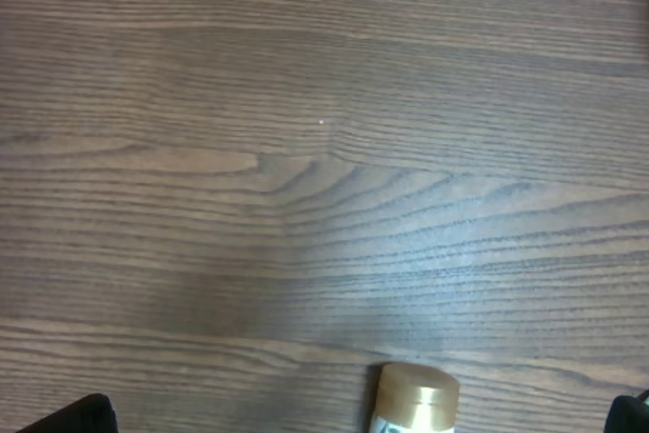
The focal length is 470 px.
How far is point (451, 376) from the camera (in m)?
0.296
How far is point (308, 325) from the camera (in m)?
0.306
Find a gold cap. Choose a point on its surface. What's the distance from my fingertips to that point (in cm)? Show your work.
Where the fingertips would meet: at (349, 423), depth ≈ 9.5 cm
Gold cap: at (416, 390), depth ≈ 26.0 cm
Forward = object depth − fingertip depth = 26.0 − 9.5 = 16.5 cm
Right of the fingertips ≈ 3.6 cm
Down from the fingertips ≈ 4.0 cm
Distance = √(forward² + right² + down²) = √(16.5² + 3.6² + 4.0²) = 17.4 cm
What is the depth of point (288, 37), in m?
0.317
